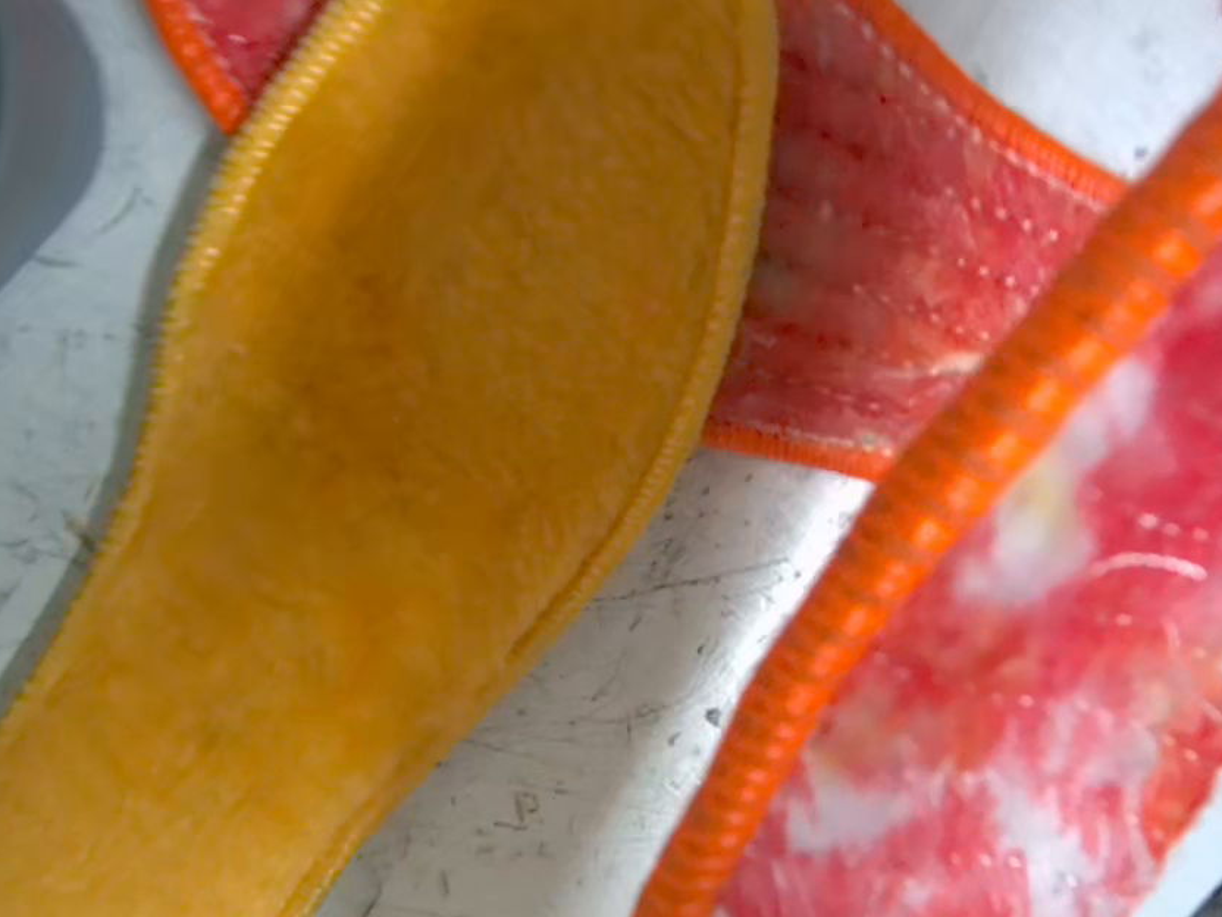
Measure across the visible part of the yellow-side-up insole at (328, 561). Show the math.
Physical size ≈ 6.8 cm
Edges: (136, 464), (527, 663)
Apparent size = sqrt((527 - 136)^2 + (663 - 464)^2) = 439 px
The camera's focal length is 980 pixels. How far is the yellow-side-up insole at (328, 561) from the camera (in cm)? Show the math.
Depth = focal length * physical size / apparent size = 980 * 6.8 / 439 = 15.2 cm
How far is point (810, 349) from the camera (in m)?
0.163
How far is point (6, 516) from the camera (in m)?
0.164
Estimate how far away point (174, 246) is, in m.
0.155
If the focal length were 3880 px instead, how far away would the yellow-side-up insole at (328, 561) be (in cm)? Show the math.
Depth = focal length * physical size / apparent size = 3880 * 6.8 / 439 = 60.1 cm
